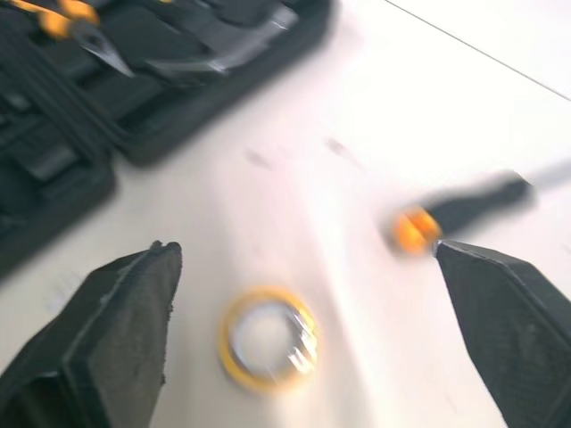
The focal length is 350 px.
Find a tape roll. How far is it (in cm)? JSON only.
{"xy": [268, 339], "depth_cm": 17.0}
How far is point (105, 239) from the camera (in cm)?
19.3
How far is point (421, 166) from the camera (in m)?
0.210
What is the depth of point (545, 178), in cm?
20.5
